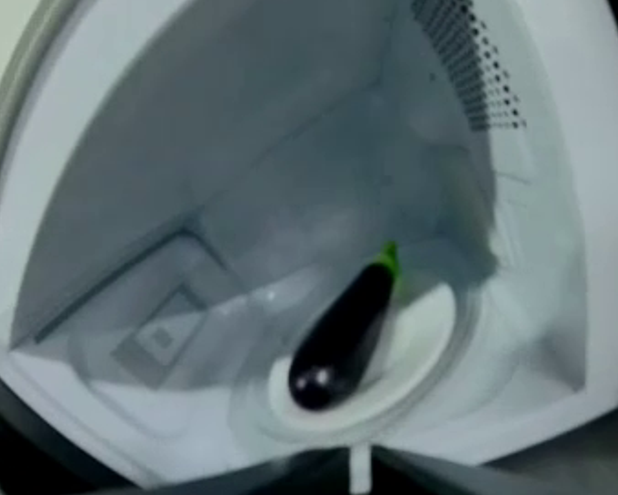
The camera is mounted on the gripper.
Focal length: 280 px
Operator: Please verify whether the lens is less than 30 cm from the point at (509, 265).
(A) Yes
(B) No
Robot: (A) Yes
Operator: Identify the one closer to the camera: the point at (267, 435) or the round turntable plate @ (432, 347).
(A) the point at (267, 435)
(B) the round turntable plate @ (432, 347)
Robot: (B) the round turntable plate @ (432, 347)
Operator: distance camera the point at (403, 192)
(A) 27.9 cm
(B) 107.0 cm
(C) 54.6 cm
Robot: (A) 27.9 cm
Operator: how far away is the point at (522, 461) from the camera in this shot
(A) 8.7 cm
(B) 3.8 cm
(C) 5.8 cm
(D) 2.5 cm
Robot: (A) 8.7 cm
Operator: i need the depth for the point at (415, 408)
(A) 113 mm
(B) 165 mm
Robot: (A) 113 mm
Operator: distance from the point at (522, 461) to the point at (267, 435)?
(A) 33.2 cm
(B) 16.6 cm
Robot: (B) 16.6 cm
